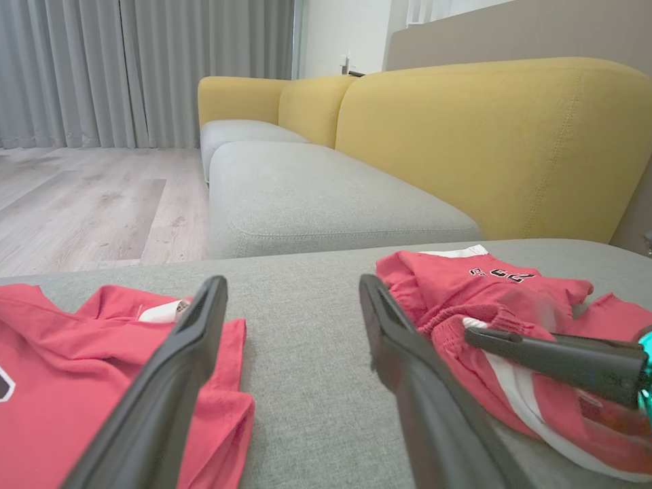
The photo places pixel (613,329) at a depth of 27.6 cm.
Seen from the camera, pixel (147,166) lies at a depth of 240.9 cm.
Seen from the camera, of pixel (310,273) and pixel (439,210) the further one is pixel (439,210).
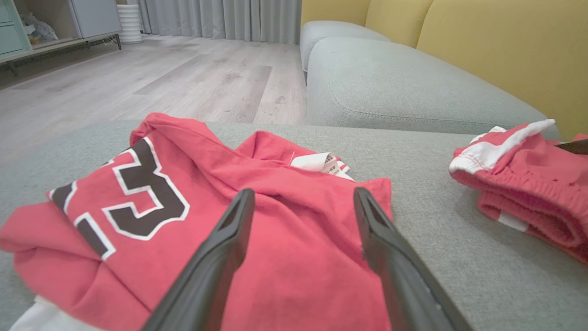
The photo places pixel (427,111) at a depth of 51.1 cm.
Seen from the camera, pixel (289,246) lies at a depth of 12.0 cm.
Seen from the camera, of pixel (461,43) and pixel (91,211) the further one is pixel (461,43).
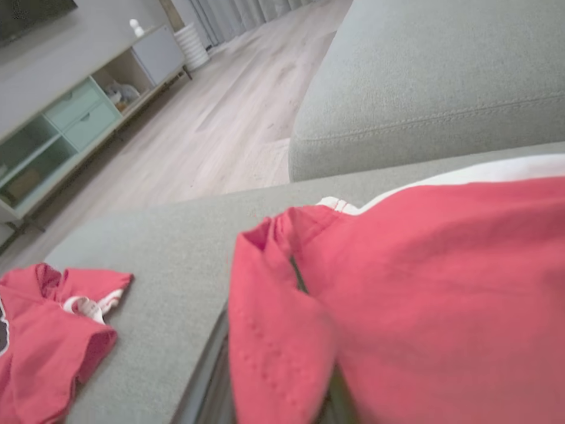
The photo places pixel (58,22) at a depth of 203.0 cm.
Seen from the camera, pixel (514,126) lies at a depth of 32.4 cm.
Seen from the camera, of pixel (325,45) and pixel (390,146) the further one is pixel (325,45).
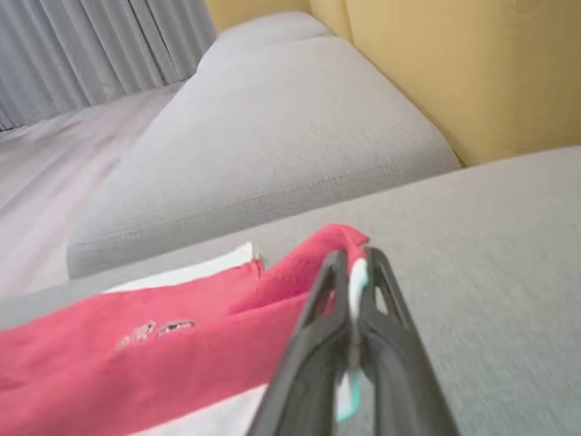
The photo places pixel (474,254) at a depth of 26.2 cm.
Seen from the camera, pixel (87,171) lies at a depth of 201.0 cm.
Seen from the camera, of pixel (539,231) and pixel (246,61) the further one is pixel (246,61).
